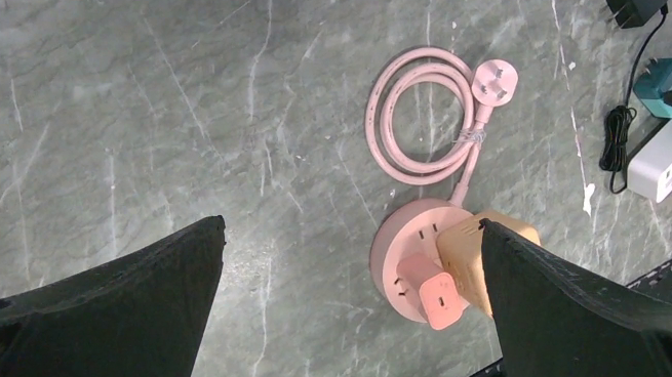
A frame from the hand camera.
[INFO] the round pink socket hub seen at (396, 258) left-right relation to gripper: right
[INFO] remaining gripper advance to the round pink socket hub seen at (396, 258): 0.088 meters
